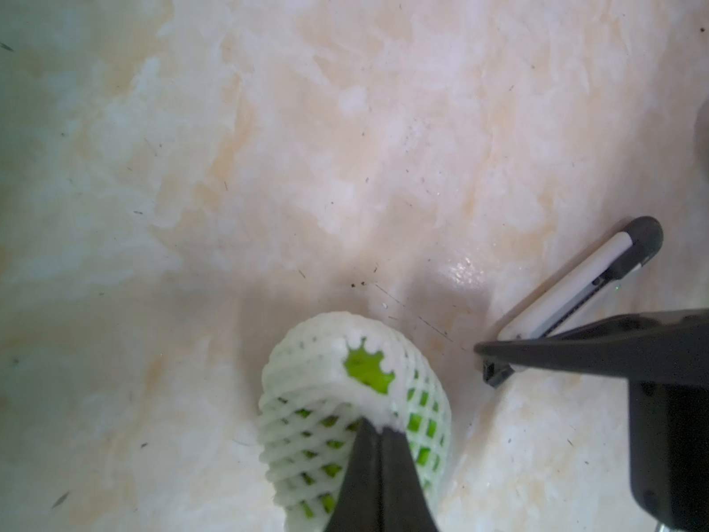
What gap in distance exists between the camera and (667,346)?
0.08 m

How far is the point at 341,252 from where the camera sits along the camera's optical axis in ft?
0.52

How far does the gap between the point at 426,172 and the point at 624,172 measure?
0.15 metres

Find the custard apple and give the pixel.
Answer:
(368,368)

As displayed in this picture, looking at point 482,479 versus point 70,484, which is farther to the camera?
point 482,479

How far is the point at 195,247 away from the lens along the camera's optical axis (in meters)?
0.15

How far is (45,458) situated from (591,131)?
33.8 cm

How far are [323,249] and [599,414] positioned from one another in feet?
0.72

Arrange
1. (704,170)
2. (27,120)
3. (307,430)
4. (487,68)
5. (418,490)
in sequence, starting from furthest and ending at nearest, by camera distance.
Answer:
(704,170), (487,68), (27,120), (307,430), (418,490)

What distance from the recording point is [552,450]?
19.0cm

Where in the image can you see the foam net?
[312, 415]

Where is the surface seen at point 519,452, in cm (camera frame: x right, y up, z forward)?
(10.6, -11.2, 18.5)

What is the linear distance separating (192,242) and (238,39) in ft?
0.31

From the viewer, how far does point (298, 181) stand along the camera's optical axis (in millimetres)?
154

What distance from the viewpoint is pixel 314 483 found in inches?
3.87

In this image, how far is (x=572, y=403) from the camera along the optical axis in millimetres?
192

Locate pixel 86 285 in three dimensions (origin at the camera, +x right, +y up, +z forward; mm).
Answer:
(-114, -8, 138)

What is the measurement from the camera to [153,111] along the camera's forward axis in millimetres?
141

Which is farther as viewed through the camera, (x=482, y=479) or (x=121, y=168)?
(x=482, y=479)
